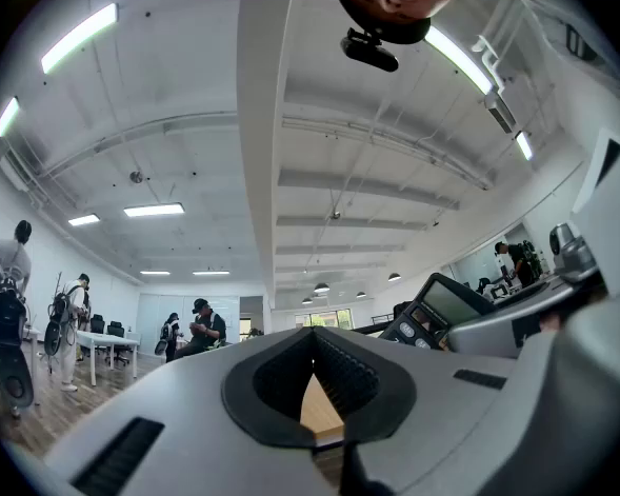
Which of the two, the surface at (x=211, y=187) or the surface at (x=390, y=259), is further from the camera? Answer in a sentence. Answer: Out of the surface at (x=211, y=187) and the surface at (x=390, y=259), the one further from the camera is the surface at (x=390, y=259).
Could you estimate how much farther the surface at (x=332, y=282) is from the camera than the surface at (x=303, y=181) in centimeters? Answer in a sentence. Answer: In this image, the surface at (x=332, y=282) is behind the surface at (x=303, y=181) by roughly 416 cm.
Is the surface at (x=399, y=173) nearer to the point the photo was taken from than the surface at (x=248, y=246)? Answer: yes
